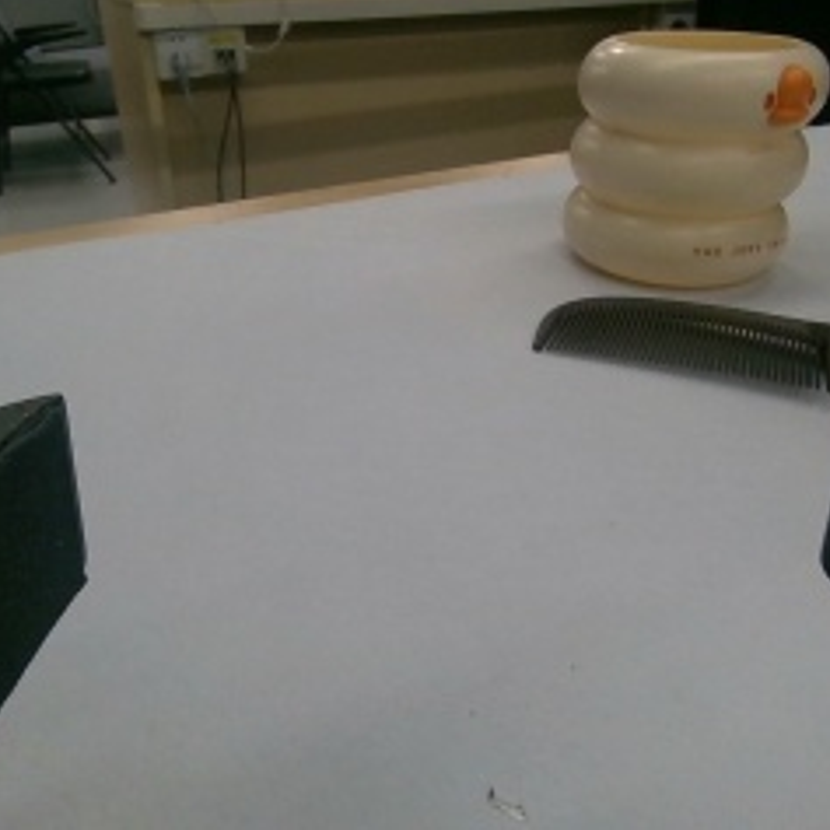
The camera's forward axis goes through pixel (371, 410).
[request] Find the cup in the camera frame (x right, y down, z forward) and report its coordinates in centimetres.
[reply] (13.1, -12.3, 30.0)
[request] What are the camera-frame x, y, z coordinates of the comb, in centimetres? The axes are x right, y down, z forward.
[reply] (10.0, -3.1, 30.2)
